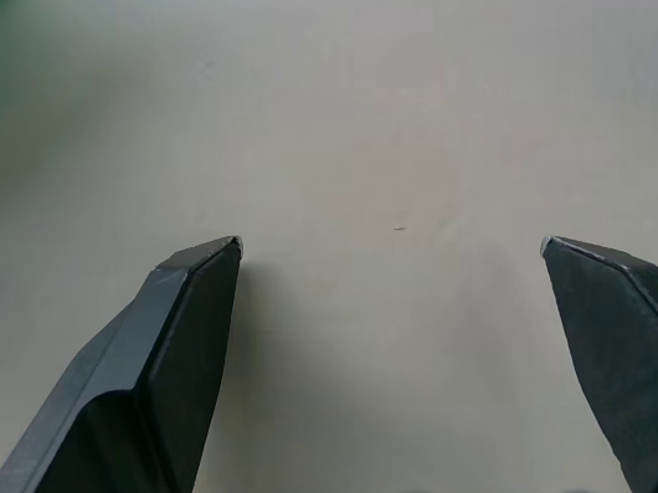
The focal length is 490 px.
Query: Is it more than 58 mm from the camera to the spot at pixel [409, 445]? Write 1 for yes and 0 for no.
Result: 1
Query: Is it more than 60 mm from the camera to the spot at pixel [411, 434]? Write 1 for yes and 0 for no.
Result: 1
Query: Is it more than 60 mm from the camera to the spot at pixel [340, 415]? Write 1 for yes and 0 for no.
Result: 1
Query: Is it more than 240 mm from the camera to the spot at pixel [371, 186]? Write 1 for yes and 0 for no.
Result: 0
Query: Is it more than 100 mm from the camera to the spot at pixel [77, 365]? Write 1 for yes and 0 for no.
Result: 0
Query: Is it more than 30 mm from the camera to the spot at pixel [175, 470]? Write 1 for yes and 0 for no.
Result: 1
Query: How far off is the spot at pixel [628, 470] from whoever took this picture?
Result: 72 mm.
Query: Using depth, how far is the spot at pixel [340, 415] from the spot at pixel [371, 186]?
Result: 55 mm.
